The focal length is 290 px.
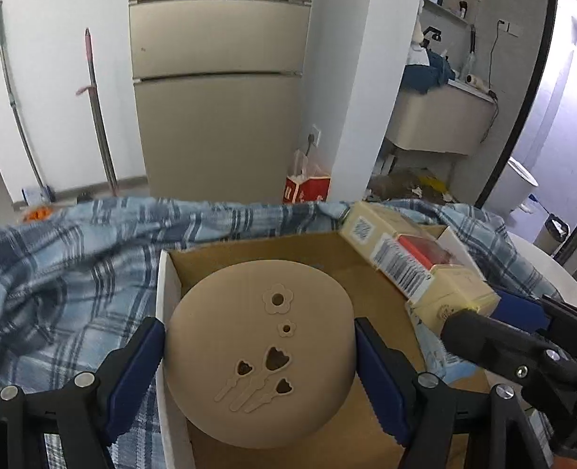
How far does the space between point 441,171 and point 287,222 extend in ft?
7.367

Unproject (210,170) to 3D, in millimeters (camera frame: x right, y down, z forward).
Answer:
(-277, -231, 996)

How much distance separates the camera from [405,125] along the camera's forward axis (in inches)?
49.48

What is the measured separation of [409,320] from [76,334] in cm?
24.9

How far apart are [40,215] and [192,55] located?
4.056 ft

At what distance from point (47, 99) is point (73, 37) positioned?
33.7cm

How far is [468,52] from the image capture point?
56.22 inches

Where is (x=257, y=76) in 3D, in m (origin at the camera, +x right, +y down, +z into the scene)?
(-0.085, -0.490, 0.804)

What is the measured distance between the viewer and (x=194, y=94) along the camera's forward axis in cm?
77.5

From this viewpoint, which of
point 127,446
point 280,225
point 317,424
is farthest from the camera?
point 280,225

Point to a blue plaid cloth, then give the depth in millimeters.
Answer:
(34,298), 146 millimeters

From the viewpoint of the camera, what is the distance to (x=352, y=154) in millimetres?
1275

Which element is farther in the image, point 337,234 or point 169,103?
point 169,103

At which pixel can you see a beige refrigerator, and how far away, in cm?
(220, 66), 74.7 cm

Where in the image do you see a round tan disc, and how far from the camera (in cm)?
[260, 355], 10.3 cm

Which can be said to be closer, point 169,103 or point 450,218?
point 450,218

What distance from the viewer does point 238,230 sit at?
227mm

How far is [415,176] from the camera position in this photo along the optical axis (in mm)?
2033

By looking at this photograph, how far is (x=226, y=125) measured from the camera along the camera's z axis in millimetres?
890

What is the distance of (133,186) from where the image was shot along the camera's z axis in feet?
4.701
